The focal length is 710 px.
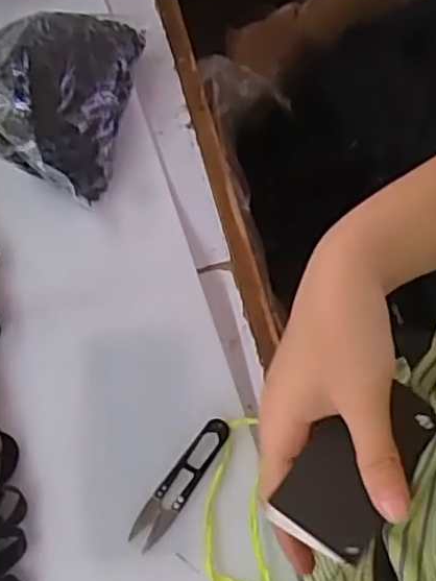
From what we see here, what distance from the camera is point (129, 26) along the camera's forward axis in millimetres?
630

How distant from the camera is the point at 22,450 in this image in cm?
51.1

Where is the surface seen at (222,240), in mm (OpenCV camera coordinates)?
(4, -40, 588)

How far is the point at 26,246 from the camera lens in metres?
0.58

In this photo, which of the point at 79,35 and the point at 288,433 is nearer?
the point at 288,433

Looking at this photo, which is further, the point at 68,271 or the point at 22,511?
the point at 68,271

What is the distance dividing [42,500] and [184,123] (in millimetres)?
333

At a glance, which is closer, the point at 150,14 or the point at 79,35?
the point at 79,35

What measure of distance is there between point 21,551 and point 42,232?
24.9 centimetres

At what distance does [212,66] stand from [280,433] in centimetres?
63.0

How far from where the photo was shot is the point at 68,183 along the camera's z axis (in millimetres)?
575

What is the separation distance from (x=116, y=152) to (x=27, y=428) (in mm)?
237

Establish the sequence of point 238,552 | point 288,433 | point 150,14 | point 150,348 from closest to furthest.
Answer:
point 288,433 → point 238,552 → point 150,348 → point 150,14

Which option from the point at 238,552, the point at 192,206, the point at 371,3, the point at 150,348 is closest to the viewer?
the point at 238,552

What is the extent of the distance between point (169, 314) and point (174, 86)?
0.22 m

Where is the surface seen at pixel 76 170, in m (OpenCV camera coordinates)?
(-0.109, -0.092, 0.575)

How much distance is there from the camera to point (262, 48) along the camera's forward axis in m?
0.92

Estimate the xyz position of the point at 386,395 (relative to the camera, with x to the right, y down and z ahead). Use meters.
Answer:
(0.075, 0.047, 0.309)

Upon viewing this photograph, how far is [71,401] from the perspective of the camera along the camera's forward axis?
52.4 cm

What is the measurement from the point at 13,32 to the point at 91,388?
0.944 ft

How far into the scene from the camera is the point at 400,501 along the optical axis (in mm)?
303

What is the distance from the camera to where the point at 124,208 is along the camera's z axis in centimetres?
59.9

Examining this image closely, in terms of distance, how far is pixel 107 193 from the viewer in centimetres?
59.9
